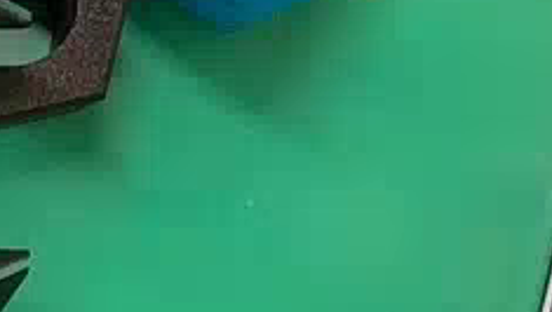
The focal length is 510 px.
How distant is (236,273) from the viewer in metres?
0.272

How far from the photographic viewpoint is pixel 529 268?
427 mm

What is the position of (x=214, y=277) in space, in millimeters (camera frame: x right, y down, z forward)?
(-32, 63, 265)

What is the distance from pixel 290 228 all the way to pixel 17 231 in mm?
144

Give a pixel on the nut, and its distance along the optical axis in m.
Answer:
[97,5], 0.186 m

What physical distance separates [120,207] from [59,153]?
3.8cm

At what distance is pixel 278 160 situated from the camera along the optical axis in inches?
11.38

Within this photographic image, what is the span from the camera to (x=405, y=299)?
0.347 metres

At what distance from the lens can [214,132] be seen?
0.266 metres

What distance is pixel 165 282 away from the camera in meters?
0.249

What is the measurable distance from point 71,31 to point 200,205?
0.372ft

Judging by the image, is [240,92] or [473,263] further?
[473,263]

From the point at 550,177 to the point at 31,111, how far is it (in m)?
0.423

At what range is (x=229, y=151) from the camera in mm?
271

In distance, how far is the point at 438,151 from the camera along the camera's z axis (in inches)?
14.46

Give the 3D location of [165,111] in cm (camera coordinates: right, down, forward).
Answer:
(-5.6, -2.2, 25.1)

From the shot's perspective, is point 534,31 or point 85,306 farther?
point 534,31
